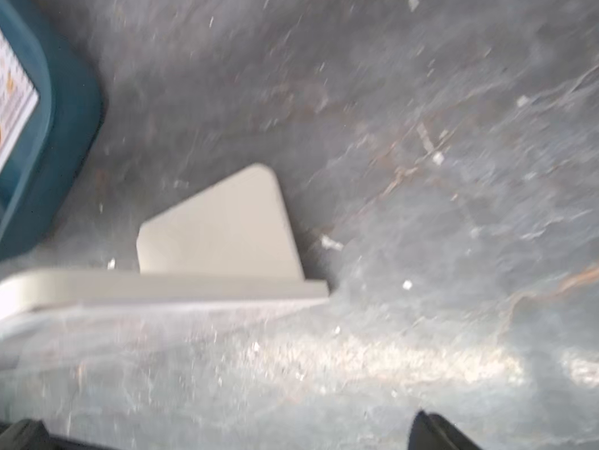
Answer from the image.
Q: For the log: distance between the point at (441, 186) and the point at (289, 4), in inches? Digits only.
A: 6.1
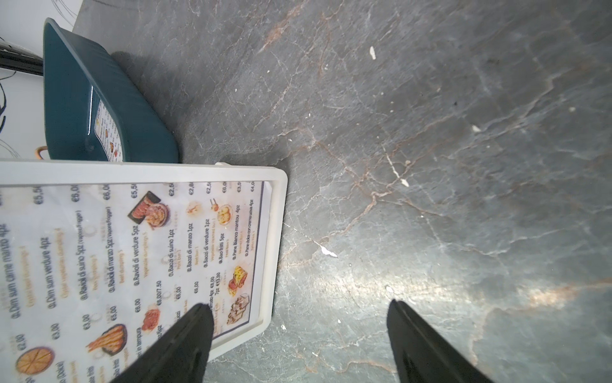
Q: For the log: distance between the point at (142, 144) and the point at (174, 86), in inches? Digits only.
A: 3.7
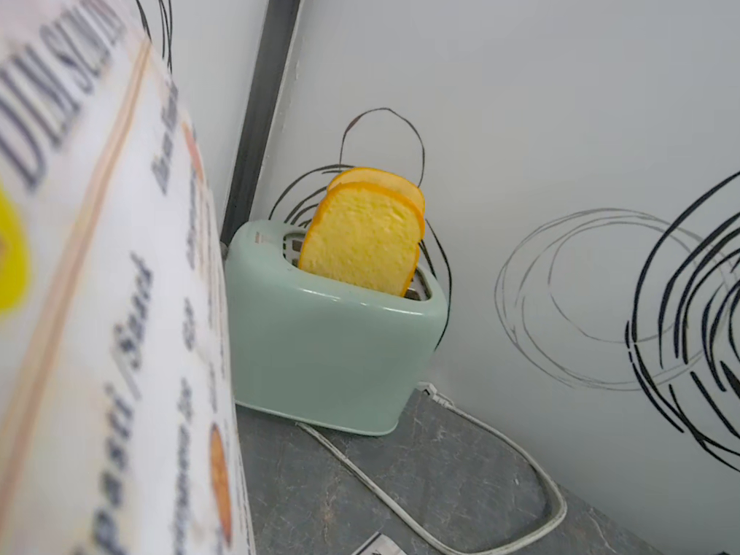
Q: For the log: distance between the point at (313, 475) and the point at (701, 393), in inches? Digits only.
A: 16.3
